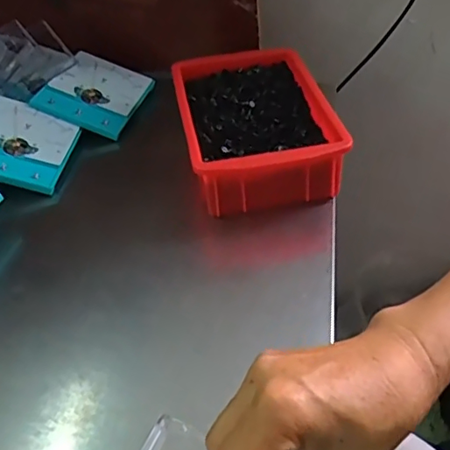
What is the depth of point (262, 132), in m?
0.495
